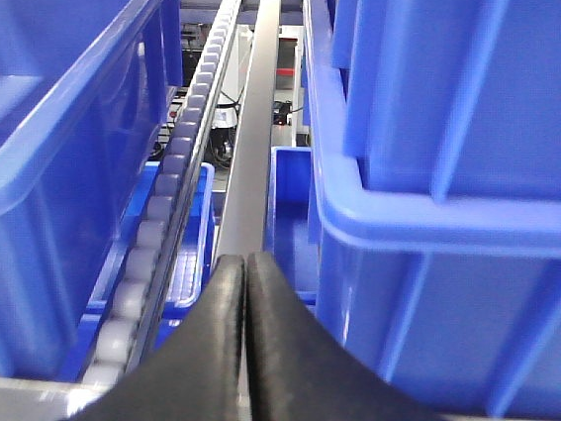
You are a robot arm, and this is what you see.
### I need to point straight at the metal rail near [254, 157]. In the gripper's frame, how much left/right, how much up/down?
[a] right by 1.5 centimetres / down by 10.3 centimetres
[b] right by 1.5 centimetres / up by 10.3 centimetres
a

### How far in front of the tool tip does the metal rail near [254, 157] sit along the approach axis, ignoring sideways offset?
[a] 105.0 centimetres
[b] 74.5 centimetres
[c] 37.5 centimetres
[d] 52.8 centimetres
c

